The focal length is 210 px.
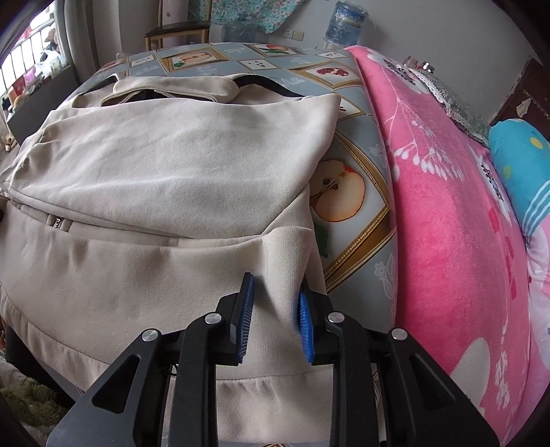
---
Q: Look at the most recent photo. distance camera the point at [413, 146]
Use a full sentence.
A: Along the camera's viewing axis, the point at [413, 146] is 9.2 inches out.
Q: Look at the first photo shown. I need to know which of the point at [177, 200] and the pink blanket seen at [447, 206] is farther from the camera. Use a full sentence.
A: Ranking the point at [177, 200] and the pink blanket seen at [447, 206] by depth, the farther comes out as the pink blanket seen at [447, 206].
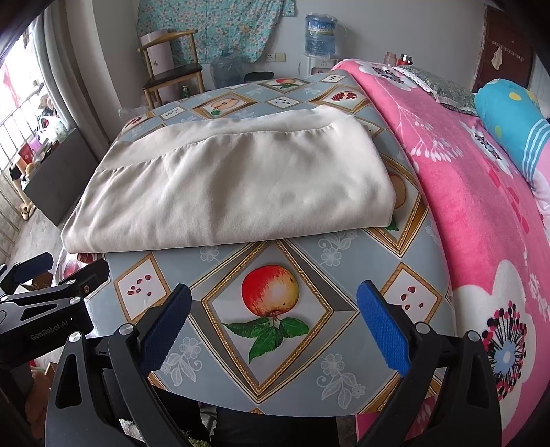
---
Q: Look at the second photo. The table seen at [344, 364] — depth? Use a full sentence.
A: The table seen at [344, 364] lies at roughly 6.1 inches from the camera.
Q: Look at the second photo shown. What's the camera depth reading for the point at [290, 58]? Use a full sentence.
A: In camera coordinates, the point at [290, 58] has a depth of 57.8 inches.
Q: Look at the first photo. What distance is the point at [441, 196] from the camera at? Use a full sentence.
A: The depth of the point at [441, 196] is 7.4 inches.
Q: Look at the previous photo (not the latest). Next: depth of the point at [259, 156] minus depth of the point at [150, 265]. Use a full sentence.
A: The depth of the point at [259, 156] exceeds that of the point at [150, 265] by 1.8 inches.
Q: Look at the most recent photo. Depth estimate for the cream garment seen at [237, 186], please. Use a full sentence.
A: The cream garment seen at [237, 186] appears at a camera distance of 9.6 inches.
